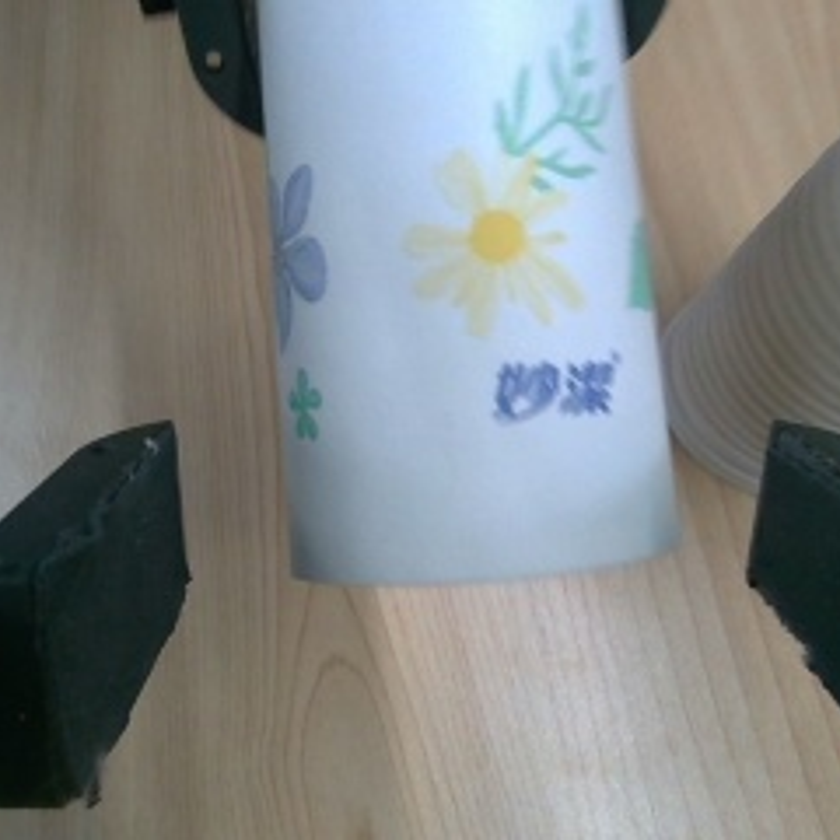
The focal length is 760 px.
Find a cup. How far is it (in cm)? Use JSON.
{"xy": [467, 316], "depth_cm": 8.4}
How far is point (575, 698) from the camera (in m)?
0.206
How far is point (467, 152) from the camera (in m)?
0.083
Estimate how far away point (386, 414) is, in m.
0.087
